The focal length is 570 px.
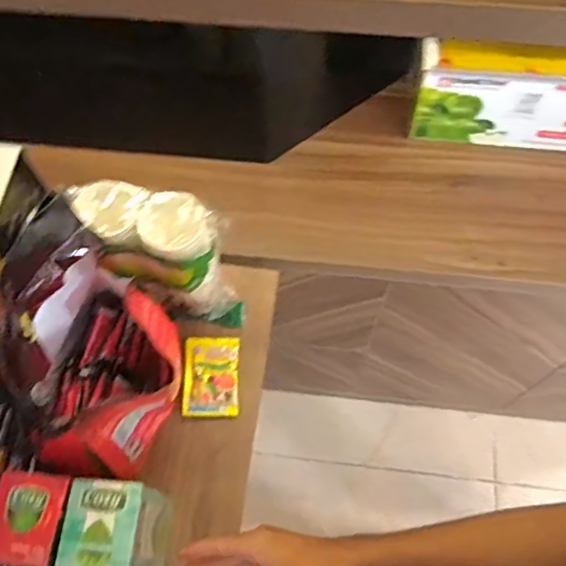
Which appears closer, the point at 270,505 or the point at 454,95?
the point at 454,95

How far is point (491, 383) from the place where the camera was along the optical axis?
1.20m

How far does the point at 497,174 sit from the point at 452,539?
55.4 centimetres

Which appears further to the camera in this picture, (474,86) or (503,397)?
(503,397)

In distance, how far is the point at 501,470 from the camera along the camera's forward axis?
1341 millimetres

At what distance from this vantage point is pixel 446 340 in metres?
1.03

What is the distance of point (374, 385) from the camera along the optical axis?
1.32 m

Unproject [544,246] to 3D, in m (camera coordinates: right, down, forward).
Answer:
(0.375, -0.052, 0.819)

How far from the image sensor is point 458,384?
1.25m

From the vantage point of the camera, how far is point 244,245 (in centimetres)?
82.4

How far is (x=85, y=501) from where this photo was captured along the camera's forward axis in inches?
20.98

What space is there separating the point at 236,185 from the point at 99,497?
0.49 metres

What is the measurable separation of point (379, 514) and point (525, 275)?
0.74m

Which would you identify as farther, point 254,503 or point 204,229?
point 254,503

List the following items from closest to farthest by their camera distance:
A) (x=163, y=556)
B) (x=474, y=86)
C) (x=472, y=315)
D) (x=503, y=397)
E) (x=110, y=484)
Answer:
(x=110, y=484)
(x=163, y=556)
(x=474, y=86)
(x=472, y=315)
(x=503, y=397)

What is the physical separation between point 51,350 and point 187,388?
0.18 metres

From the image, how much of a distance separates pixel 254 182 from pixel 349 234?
16.4 centimetres

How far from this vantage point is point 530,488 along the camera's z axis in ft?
4.33

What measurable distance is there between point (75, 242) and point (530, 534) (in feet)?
1.55

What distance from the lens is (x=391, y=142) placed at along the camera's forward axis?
0.87m

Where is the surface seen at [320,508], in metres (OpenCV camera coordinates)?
(0.085, 0.515, 1.306)

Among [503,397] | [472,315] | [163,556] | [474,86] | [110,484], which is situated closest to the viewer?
[110,484]

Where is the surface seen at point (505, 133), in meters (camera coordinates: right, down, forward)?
(0.331, -0.223, 0.851)
